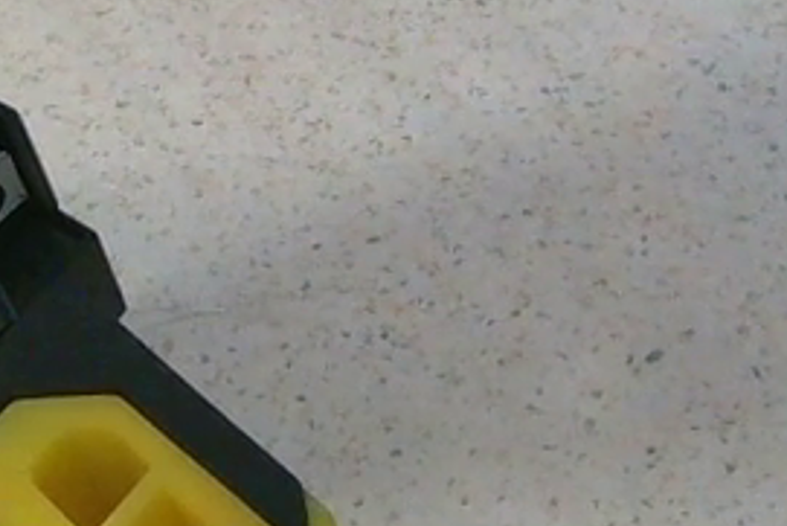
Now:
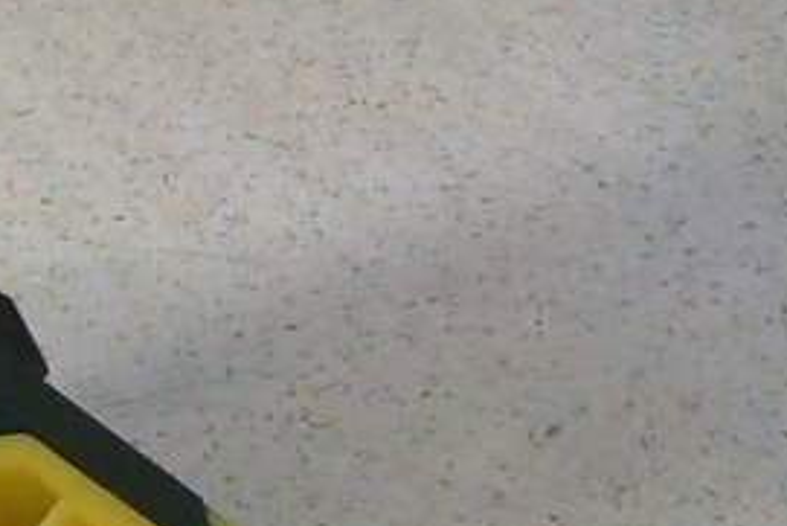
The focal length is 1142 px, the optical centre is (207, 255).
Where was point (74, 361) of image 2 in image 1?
[145, 271]
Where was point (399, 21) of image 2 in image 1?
out of view
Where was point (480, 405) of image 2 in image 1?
[575, 326]
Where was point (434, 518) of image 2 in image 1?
[519, 447]
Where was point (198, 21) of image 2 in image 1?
out of view
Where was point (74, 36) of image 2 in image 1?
out of view
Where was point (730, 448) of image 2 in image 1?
out of view
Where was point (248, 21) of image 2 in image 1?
out of view
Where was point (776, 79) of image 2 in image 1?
out of view
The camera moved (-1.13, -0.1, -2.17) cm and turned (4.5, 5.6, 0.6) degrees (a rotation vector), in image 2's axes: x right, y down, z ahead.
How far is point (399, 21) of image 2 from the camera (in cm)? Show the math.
In image 1: out of view, so can't triangulate
Depth ≈ 49.4 cm
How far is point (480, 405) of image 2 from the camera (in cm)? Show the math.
In image 1: (575, 326)
Lens distortion: small
With the camera's turn undone = (575, 326) rotated by (-4.5, -5.6, -0.6) degrees = (459, 410)
Parallax in x = 459 - 480 = -21 px
Pixels from centre = 459 - 207 = 252 px
Depth = (focal length * move right - pixels from centre * move ahead) / parallax = (1142 * (-1.13) - 252 * (-2.17)) / (-21) = (-1290.46 - (-546.84)) / (-21) = -743.62 / (-21) = 35.4 cm
